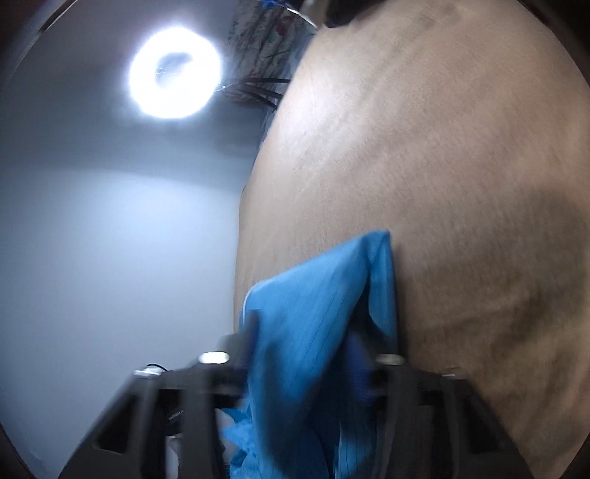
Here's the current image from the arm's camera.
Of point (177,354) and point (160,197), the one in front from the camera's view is point (177,354).
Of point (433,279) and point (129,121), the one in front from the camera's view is point (433,279).
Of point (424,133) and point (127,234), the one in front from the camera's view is point (424,133).
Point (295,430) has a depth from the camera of 86 millimetres.
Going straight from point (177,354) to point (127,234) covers 421 millimetres.
